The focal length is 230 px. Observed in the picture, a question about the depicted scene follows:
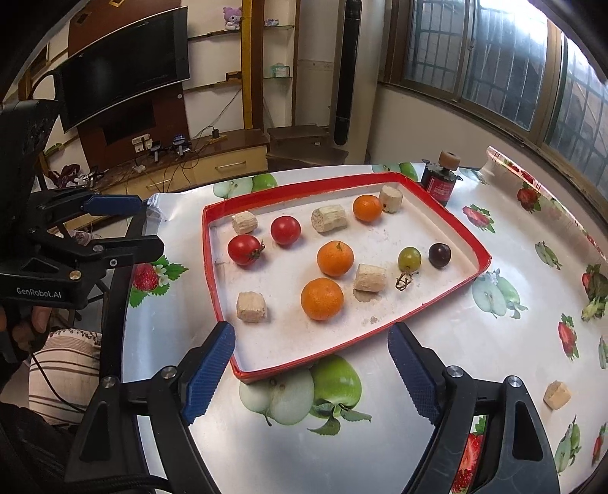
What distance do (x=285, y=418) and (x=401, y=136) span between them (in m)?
2.00

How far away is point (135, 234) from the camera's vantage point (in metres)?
0.26

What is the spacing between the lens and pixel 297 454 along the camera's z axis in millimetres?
124

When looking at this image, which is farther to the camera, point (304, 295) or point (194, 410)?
point (304, 295)

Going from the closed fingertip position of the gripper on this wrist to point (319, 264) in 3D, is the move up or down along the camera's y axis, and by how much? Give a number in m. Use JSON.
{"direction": "up", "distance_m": 0.034}

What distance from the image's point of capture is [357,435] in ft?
0.44

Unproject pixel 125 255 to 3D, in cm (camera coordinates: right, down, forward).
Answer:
(-10.9, -0.4, 10.6)

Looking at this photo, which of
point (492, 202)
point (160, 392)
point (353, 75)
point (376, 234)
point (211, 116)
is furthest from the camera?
point (211, 116)

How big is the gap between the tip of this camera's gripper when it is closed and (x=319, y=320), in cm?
7.1

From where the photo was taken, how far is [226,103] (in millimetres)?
1552

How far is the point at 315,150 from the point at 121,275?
1.17 metres

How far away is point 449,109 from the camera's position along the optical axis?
1.11 meters

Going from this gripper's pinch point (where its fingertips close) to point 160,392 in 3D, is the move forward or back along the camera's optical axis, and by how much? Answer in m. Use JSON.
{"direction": "back", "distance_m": 0.070}

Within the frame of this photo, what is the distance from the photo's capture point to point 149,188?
4.555 feet

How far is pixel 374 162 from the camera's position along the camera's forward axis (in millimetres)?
2066

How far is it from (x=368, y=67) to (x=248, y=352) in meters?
1.99

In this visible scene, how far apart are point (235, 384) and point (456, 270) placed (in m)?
0.26

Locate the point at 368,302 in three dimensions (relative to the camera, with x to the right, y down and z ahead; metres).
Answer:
(0.054, 0.038, 0.213)

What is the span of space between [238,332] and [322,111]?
86.73 inches

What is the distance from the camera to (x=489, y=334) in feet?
0.61

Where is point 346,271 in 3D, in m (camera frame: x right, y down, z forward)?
(0.034, 0.009, 0.220)

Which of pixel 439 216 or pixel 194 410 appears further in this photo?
pixel 439 216

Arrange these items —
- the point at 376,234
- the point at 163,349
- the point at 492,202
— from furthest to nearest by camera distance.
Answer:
the point at 492,202 > the point at 376,234 > the point at 163,349

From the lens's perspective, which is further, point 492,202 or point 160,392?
point 492,202

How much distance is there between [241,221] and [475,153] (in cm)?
150.0

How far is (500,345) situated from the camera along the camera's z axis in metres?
0.18

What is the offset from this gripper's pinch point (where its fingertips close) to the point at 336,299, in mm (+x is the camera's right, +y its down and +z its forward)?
(20, -7, 55)
